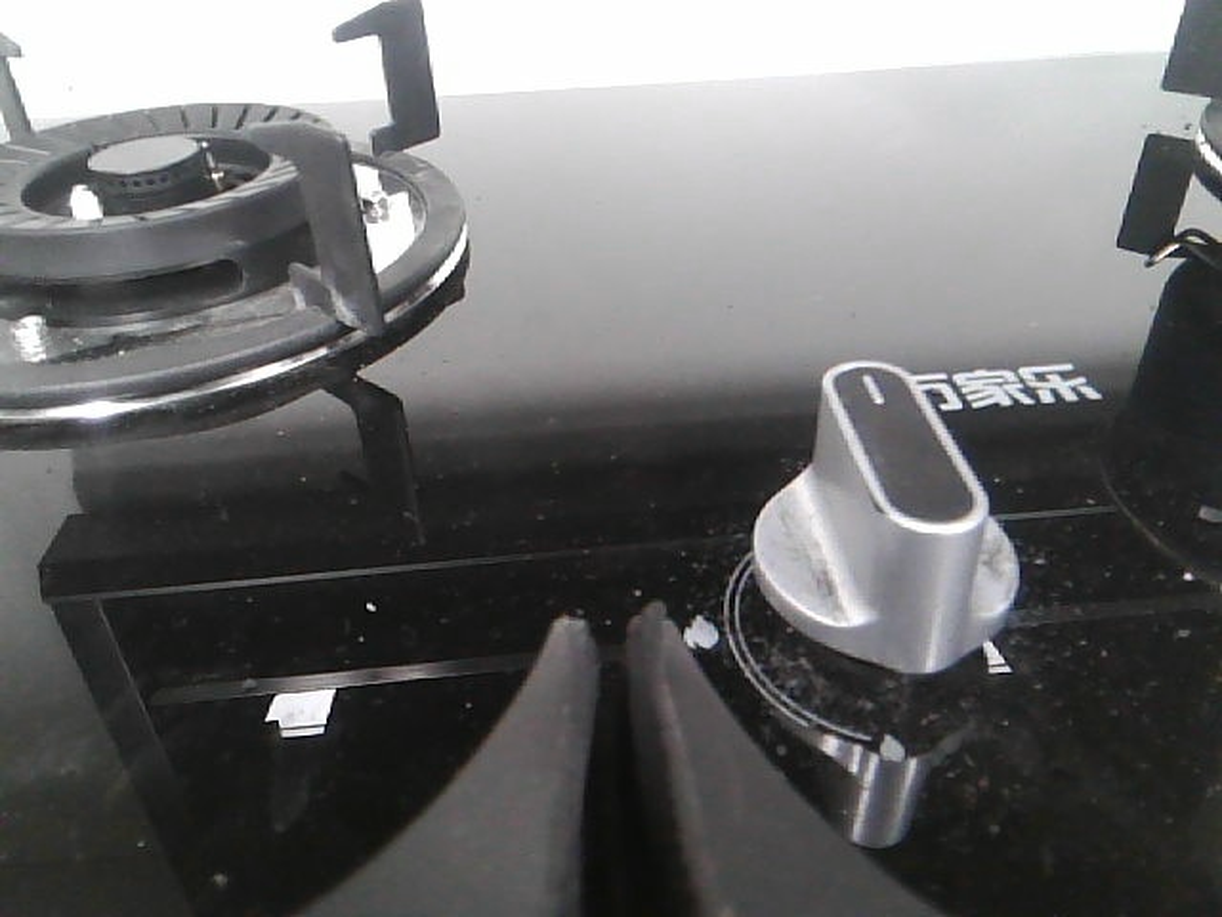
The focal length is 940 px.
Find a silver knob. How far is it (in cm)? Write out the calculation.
Location: (884, 558)
Opposite edges: (842, 652), (946, 429)
Size in pixels = sqrt((946 - 842)^2 + (652 - 429)^2) = 246 px
Physical size: about 3.9 cm
Depth = focal length * physical size / size in pixels = 940 * 3.9 / 246 = 14.9 cm
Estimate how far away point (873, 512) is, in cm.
14.0
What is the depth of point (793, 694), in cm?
15.7
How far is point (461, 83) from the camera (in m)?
0.553
